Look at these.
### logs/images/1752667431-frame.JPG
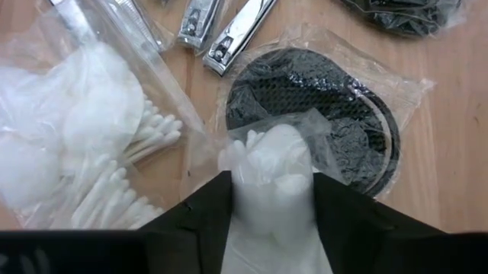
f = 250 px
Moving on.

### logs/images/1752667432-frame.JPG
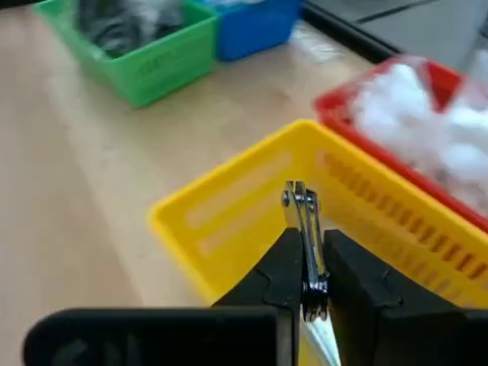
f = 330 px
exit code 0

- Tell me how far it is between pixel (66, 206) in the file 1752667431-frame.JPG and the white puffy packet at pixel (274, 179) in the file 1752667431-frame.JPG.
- 11.3 centimetres.
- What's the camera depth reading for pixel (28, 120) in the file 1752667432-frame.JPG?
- 31.1 centimetres.
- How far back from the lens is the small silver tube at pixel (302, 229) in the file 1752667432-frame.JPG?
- 10.5 centimetres.
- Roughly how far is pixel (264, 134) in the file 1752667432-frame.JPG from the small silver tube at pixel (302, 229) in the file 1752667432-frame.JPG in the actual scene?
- 18.8 centimetres.
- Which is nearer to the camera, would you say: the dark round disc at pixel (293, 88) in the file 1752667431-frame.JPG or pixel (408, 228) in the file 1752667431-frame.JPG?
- Pixel (408, 228) in the file 1752667431-frame.JPG.
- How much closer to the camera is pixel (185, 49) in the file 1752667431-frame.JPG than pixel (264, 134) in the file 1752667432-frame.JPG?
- 14.4 centimetres.
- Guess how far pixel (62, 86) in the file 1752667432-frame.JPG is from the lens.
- 34.5 centimetres.
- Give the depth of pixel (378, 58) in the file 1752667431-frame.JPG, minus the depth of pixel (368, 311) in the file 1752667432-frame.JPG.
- 8.4 centimetres.
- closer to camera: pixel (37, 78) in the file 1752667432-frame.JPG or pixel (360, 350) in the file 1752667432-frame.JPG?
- Pixel (360, 350) in the file 1752667432-frame.JPG.
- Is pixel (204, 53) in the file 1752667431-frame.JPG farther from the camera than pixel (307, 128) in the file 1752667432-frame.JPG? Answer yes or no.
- No.
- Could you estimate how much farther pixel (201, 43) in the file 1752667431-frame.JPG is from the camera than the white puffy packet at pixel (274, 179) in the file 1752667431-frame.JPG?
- 3.5 centimetres.
